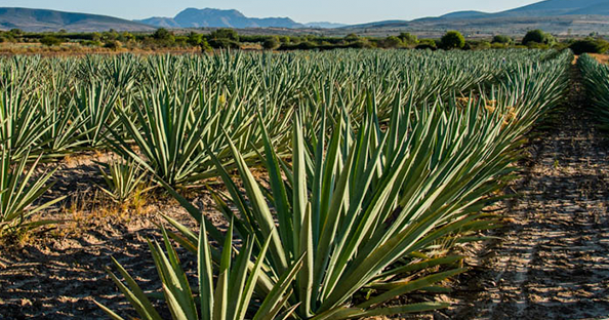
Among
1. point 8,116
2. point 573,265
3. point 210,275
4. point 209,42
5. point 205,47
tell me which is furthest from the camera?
point 209,42

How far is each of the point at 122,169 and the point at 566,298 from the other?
3.58m

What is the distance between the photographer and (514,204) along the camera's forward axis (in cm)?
587

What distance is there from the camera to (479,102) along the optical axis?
6219 mm

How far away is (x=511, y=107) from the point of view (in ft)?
28.9

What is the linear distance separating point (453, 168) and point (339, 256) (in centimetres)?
142

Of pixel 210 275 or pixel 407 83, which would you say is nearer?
pixel 210 275

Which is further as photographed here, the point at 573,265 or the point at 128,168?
the point at 128,168

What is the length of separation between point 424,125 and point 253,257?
1536 millimetres

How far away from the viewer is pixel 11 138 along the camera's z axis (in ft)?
17.8

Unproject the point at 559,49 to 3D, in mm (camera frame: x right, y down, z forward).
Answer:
(21315, -9411, 54136)

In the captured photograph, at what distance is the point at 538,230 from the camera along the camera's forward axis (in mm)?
5007

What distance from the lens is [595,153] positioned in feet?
28.5

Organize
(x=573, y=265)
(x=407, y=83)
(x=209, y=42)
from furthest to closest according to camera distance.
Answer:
1. (x=209, y=42)
2. (x=407, y=83)
3. (x=573, y=265)

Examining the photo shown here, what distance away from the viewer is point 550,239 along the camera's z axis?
15.6 feet

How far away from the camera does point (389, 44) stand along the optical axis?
183 feet

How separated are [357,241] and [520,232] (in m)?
2.56

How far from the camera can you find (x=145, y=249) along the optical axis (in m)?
4.22

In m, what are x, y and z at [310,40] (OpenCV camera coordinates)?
(0.49, -14.40, 73.56)

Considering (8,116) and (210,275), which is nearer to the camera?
(210,275)

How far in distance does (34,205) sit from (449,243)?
129 inches

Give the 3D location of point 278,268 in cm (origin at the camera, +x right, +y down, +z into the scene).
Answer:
(-13, 48, 276)

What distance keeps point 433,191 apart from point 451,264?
572 mm
